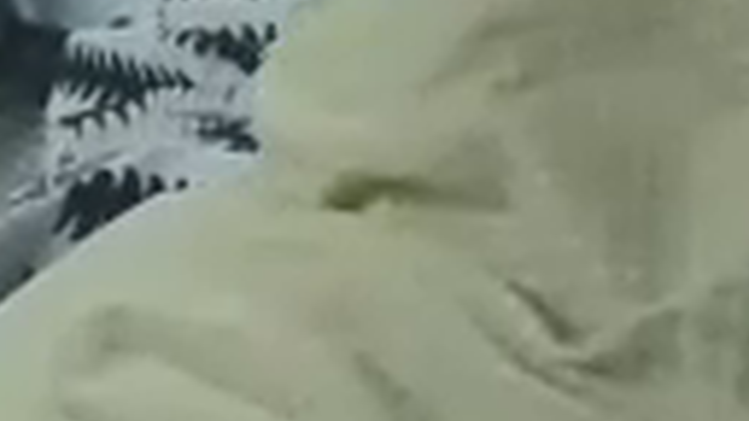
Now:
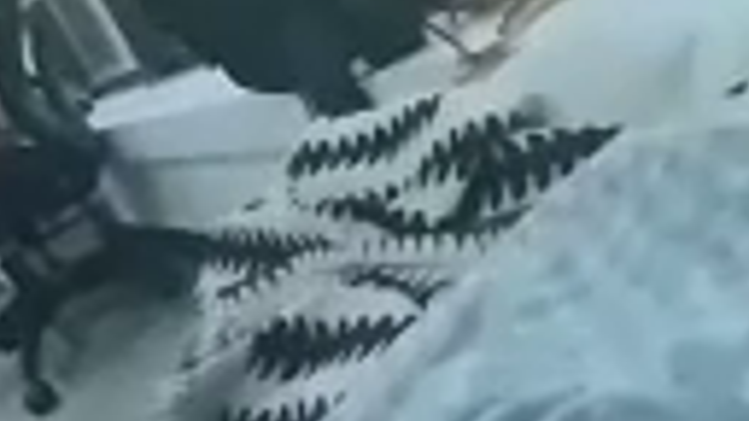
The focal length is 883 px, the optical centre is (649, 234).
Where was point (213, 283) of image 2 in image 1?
[60, 108]
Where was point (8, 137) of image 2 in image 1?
out of view
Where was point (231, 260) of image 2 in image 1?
[82, 84]
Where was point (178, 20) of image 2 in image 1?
out of view
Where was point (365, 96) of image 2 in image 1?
out of view
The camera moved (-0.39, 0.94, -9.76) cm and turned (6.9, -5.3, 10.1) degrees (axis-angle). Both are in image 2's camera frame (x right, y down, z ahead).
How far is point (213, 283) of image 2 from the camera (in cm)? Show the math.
Same point in image 1: (60, 108)
Lens distortion: too large to triangulate
Estimated depth ≈ 69.0 cm
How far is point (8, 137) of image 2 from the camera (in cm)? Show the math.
Same point in image 1: out of view, so can't triangulate
Estimated depth ≈ 164.1 cm
